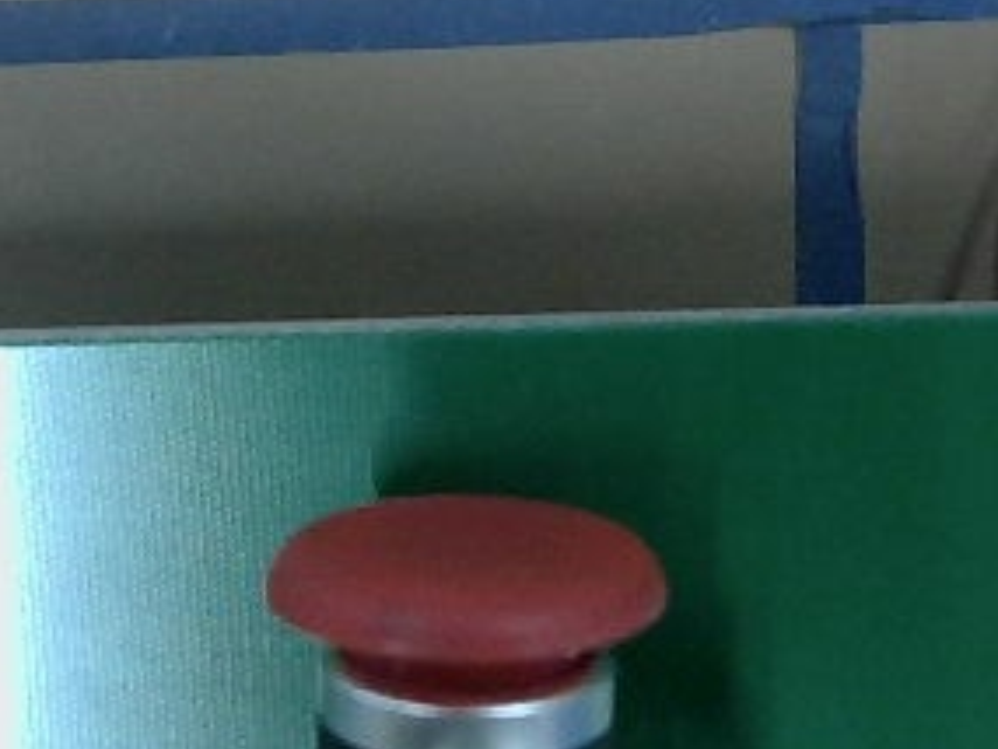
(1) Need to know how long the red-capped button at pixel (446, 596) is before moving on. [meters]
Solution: About 0.040 m
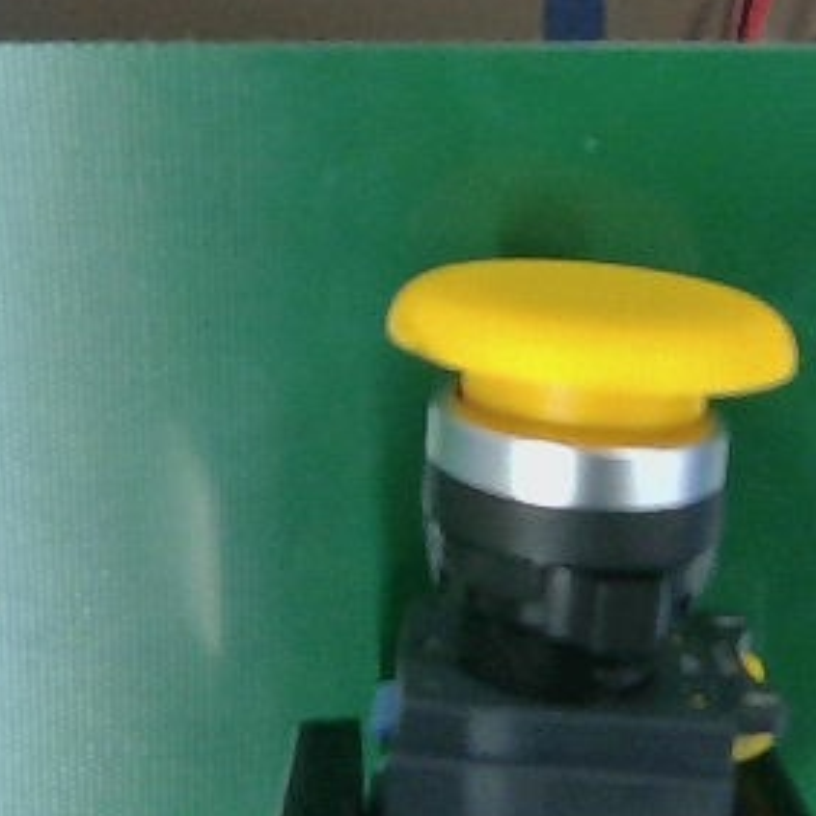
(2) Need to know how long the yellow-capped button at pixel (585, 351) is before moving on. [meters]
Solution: About 0.042 m
